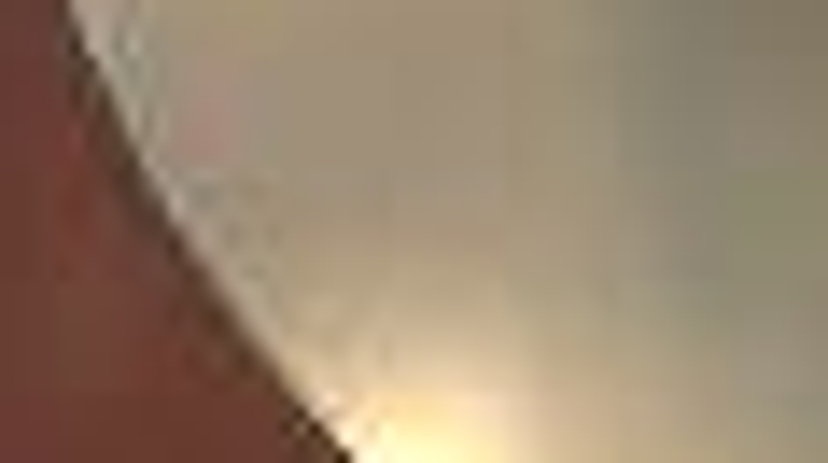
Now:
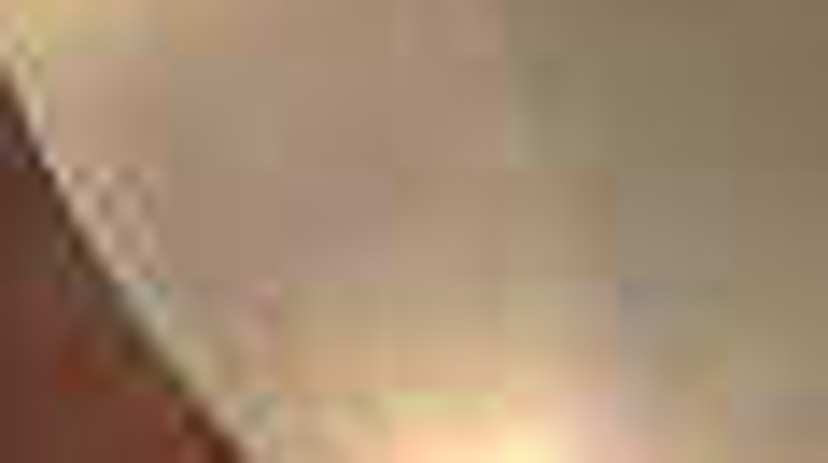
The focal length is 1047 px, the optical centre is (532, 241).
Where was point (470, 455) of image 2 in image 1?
[476, 352]
